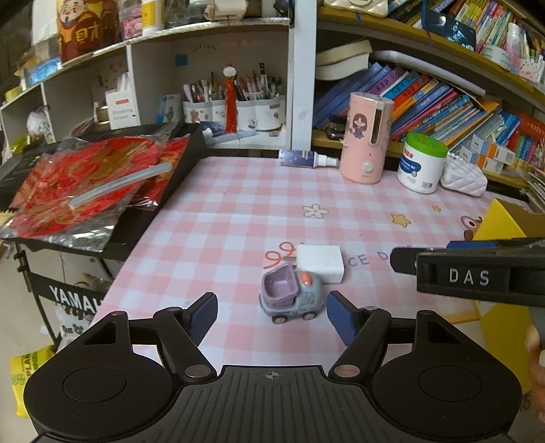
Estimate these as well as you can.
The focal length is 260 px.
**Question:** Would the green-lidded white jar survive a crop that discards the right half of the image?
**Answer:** No.

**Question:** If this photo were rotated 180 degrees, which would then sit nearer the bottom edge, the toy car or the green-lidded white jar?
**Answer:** The green-lidded white jar.

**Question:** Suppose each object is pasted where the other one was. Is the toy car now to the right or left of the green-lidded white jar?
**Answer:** Right.

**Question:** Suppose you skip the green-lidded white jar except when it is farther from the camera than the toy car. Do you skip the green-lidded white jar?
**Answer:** No.

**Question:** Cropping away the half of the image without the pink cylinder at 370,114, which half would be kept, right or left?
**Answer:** Right.

